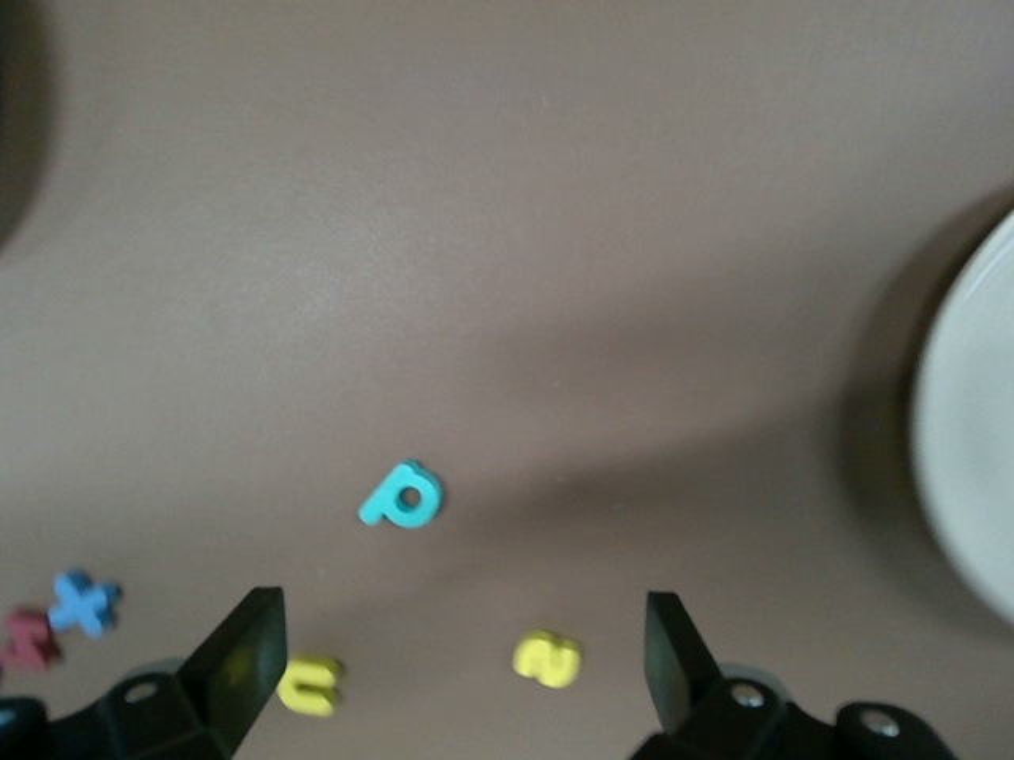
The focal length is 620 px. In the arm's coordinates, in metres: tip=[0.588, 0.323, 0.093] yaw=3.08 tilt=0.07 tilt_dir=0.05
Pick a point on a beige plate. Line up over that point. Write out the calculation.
Beige plate: pixel (975, 459)
Spot straight below the gripper: (499, 495)
Error right in the picture ≈ 0.187 m
Error up in the picture ≈ 0.018 m
Picture right, in the arm's axes = (cos(yaw), sin(yaw)) = (cos(3.08), sin(3.08)) = (-0.998, 0.062)
Picture up, in the arm's axes = (-sin(yaw), cos(yaw)) = (-0.062, -0.998)
Move = error right × picture right + error up × picture up = 0.187 × (-0.998, 0.062) + 0.018 × (-0.062, -0.998) = (-0.188, -0.006) m
Goal = tip + move = (0.588, 0.323) + (-0.188, -0.006) = (0.400, 0.317) m
Length of the move = √((-0.188)² + (-0.006)²) = 0.188 m
Lined up before the move (within 0.02 m)? 0.188 ≥ 0.02, so no
